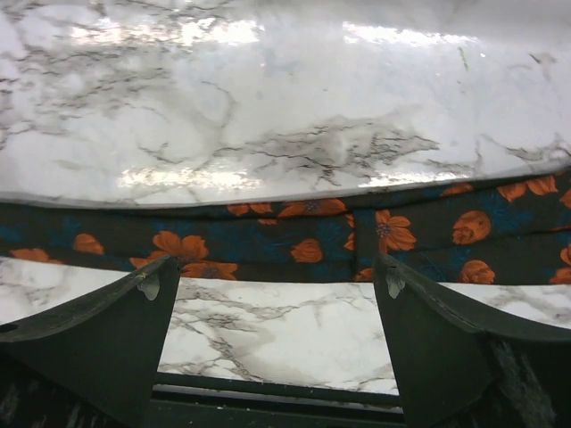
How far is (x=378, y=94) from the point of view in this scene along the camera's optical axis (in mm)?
200

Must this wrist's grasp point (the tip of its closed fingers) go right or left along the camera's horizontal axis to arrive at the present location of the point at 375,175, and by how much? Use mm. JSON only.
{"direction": "right", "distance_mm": 60}

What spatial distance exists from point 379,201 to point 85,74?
0.643 ft

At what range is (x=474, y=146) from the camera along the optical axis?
0.678 ft

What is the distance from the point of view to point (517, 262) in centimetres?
21.9

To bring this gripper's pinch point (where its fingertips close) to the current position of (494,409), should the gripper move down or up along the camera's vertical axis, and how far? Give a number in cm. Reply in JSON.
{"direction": "down", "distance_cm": 1.7}

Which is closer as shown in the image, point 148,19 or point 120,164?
point 148,19

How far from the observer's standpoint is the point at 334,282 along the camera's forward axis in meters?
0.250

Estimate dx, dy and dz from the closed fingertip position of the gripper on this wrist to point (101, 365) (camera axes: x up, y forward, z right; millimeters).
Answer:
(-18, -61, -41)

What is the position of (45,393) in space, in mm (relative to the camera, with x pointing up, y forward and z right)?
(-35, 68, -48)

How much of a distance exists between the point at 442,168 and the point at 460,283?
86mm

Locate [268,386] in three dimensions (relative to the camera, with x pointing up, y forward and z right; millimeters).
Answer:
(-147, 299, -17)

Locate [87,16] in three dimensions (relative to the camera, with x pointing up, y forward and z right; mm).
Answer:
(113, 196, -113)

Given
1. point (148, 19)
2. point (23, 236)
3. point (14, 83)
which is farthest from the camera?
point (23, 236)

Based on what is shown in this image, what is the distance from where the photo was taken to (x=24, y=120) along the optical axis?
0.224 meters

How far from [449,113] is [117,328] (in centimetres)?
19.7

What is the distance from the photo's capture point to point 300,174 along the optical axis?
0.730ft

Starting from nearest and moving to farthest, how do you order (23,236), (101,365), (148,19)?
1. (101,365)
2. (148,19)
3. (23,236)

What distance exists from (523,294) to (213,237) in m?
0.218

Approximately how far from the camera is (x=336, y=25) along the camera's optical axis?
18.8 centimetres

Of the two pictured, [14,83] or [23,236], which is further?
[23,236]

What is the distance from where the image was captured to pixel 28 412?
0.216ft

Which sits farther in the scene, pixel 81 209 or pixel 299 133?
pixel 81 209

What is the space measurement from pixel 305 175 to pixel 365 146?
0.133ft

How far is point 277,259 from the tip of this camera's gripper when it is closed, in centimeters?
9.0

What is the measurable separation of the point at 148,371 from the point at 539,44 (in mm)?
239

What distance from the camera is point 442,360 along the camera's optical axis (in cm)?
8.3
